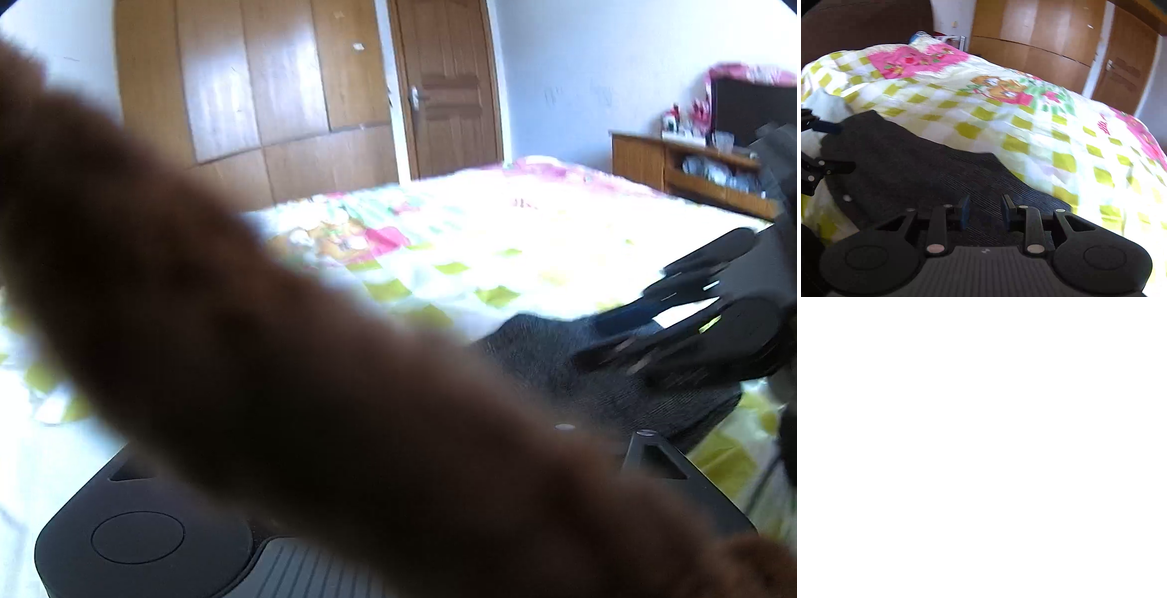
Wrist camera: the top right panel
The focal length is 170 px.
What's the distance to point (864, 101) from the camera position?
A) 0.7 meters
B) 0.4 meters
B
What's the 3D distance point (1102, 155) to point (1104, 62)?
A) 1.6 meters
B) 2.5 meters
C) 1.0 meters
B
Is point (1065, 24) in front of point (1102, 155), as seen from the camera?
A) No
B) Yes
A
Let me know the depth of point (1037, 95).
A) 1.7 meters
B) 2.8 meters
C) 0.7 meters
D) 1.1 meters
C
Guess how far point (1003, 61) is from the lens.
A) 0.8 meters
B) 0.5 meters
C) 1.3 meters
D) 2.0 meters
D
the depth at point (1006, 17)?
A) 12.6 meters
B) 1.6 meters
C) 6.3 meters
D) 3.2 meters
B
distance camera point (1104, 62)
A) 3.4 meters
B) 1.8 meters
B
